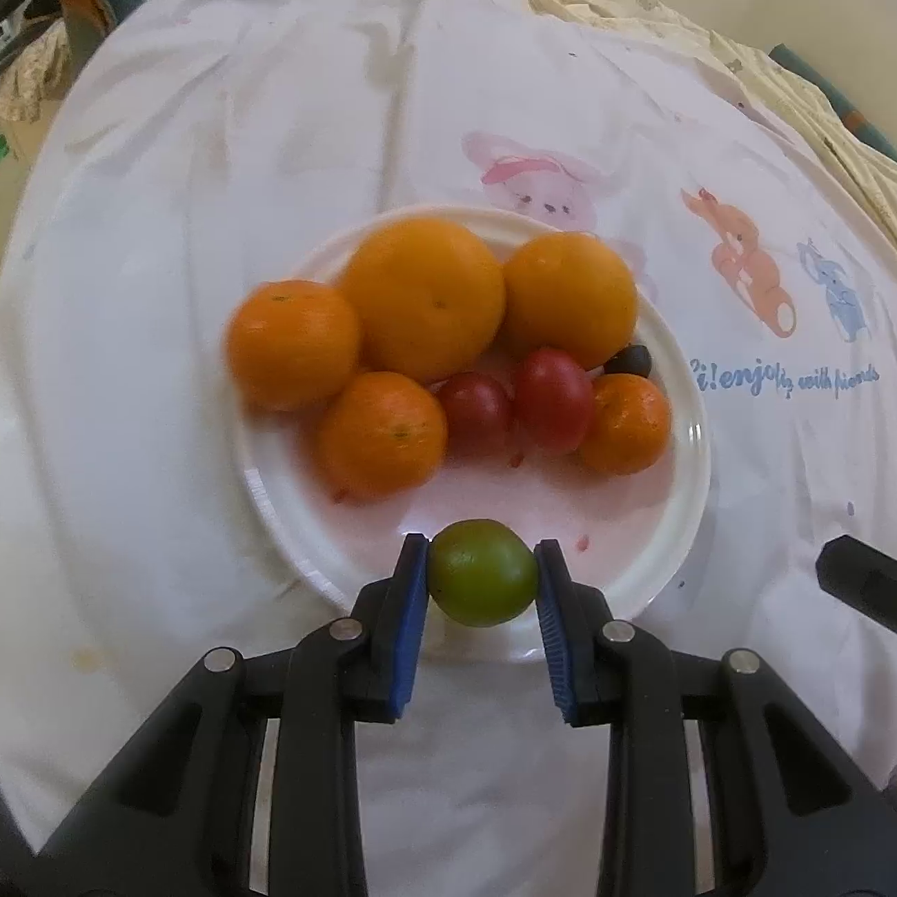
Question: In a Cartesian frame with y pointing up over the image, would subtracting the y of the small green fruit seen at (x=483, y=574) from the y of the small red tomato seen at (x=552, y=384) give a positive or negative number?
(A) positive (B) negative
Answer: A

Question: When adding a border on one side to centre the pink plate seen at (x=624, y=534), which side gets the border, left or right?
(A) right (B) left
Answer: A

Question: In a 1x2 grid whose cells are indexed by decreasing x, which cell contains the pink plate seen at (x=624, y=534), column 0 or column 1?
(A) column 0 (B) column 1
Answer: A

